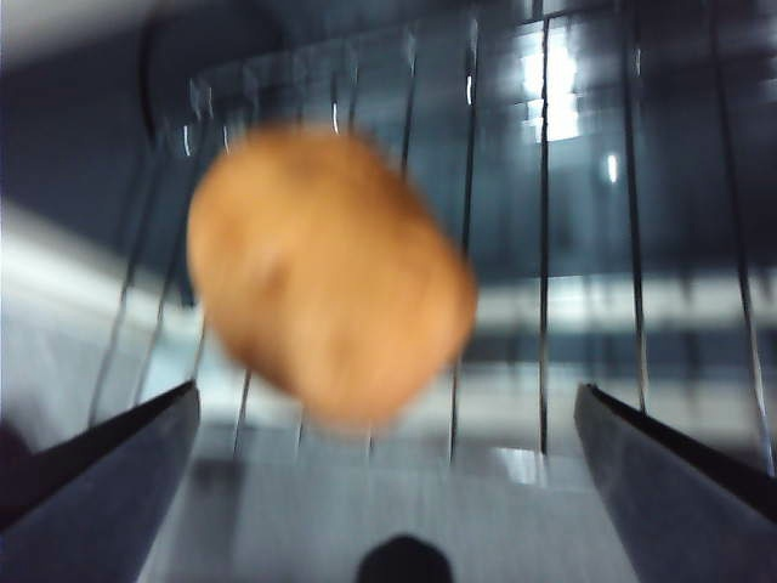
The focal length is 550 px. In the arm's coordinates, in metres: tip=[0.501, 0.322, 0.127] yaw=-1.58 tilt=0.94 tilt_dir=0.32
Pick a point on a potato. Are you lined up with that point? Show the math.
Potato: pixel (329, 273)
Where the gripper would land if lowered straight down: (397, 395)
Offset right in the image ≈ 0.005 m (measured parallel to the ground, though from here the point appears left of the landing spot)
Offset up in the image ≈ 0.010 m
Image right, in the arm's axes = (cos(yaw), sin(yaw)) = (cos(-1.58), sin(-1.58)) = (-0.009, -1.000)
Image up, in the arm's axes = (-sin(yaw), cos(yaw)) = (1.000, -0.009)
Move = offset right × image right + offset up × image up = 0.005 × (-0.009, -1.000) + 0.010 × (1.000, -0.009) = (0.010, -0.005) m
Goal = tip + move = (0.501, 0.322) + (0.010, -0.005) = (0.511, 0.317) m
Length of the move = √(0.010² + (-0.005)²) = 0.011 m
Lined up (within 0.02 m)? 0.011 < 0.02, so yes
